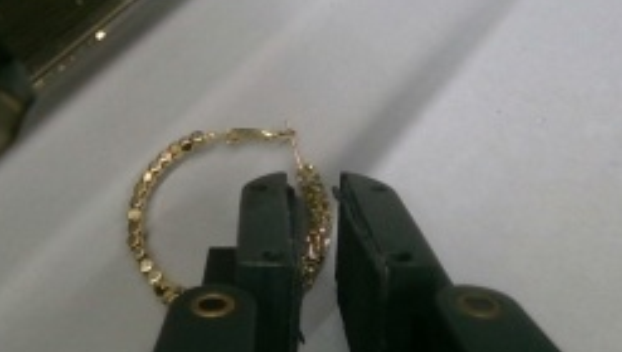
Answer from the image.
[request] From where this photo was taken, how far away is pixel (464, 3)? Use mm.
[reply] 153mm
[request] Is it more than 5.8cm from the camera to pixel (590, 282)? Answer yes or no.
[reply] yes
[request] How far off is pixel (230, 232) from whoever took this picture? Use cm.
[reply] 11.7cm
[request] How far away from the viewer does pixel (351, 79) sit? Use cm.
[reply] 13.9cm
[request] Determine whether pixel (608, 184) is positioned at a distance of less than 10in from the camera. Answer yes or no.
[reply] yes
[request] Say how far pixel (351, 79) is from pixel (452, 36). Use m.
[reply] 0.031m
